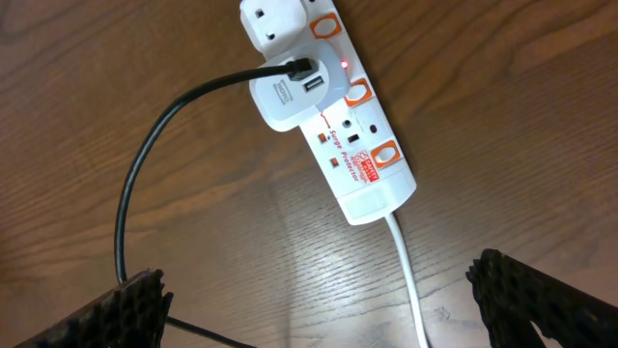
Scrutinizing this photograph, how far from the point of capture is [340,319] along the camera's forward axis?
0.326 metres

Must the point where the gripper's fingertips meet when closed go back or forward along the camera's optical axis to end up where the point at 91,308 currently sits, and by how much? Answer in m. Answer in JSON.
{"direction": "back", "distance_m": 0.025}

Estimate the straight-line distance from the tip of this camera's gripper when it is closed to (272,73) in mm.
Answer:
142

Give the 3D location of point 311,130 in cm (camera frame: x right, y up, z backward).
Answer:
(0.4, 3.4, -25.4)

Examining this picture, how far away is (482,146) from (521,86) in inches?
2.10

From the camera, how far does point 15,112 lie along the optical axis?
329mm

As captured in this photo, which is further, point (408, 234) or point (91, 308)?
point (408, 234)

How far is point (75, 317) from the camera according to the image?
0.066 m

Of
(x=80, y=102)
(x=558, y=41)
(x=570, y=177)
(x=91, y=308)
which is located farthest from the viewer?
(x=80, y=102)

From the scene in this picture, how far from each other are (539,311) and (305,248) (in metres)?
0.253

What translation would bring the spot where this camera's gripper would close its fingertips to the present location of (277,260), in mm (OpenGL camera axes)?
(-29, -55, -225)

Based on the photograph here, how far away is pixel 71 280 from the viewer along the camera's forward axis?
376 mm

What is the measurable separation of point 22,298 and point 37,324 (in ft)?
0.131

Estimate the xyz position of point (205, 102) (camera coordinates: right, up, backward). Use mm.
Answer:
(-94, 65, -291)

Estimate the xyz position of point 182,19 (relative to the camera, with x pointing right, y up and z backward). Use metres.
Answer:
(-0.110, 0.135, -0.275)

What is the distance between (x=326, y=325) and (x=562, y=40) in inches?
12.83

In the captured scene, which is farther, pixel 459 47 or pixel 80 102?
pixel 80 102

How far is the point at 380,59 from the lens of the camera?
0.255 m

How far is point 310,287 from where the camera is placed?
12.68 inches

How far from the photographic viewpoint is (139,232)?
1.116 ft

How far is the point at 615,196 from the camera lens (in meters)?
0.251

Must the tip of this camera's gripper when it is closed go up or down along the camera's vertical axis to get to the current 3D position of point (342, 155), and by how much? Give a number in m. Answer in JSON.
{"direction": "up", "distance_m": 0.049}

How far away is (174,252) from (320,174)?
18.4 centimetres

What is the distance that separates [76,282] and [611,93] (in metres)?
0.561

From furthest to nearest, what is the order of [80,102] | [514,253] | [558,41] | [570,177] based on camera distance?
[80,102], [514,253], [570,177], [558,41]

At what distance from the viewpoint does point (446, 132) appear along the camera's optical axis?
261 mm

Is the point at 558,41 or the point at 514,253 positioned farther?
the point at 514,253
